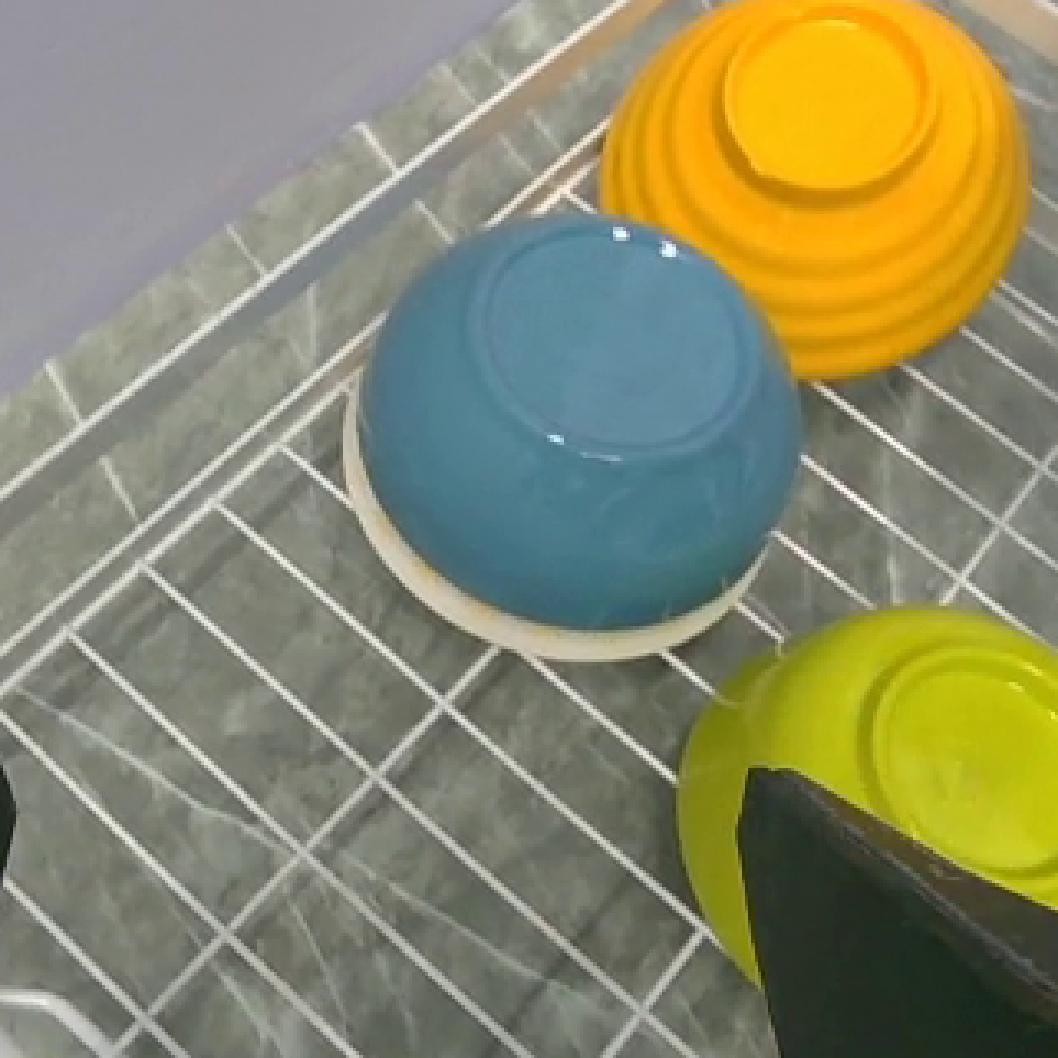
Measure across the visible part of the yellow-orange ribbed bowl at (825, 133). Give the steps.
Physical span ≈ 11.6 cm
Edge pixels: (682, 34), (986, 292)
Apparent span = √((986 - 682)² + (292 - 34)²) = 399 px
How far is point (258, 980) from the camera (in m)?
0.339
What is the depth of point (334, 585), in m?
0.389
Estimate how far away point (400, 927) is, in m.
0.349
